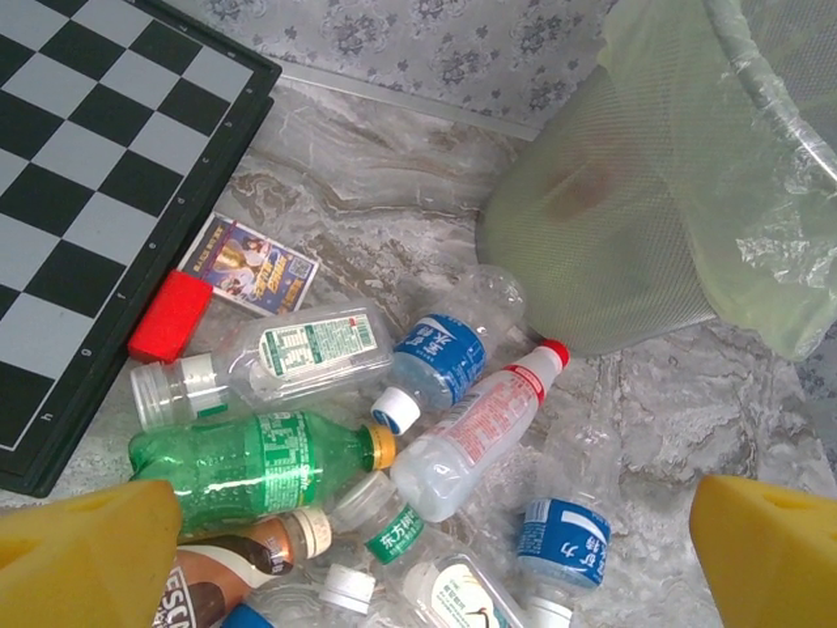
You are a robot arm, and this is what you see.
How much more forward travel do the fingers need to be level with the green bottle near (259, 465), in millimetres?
160 mm.
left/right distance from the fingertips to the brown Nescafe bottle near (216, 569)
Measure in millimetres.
Left by 117 mm.
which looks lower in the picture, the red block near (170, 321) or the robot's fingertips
The robot's fingertips.
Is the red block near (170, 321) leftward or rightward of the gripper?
Left.
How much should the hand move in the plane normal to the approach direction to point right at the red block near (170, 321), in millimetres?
Left by 169 mm, down by 75 mm.
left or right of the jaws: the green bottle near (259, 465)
Left.
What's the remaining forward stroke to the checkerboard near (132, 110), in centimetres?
31.7 cm.
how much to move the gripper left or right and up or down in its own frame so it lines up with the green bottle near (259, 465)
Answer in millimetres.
Left by 99 mm, down by 135 mm.
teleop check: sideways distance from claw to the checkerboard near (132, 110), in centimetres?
Left by 21.3 cm.
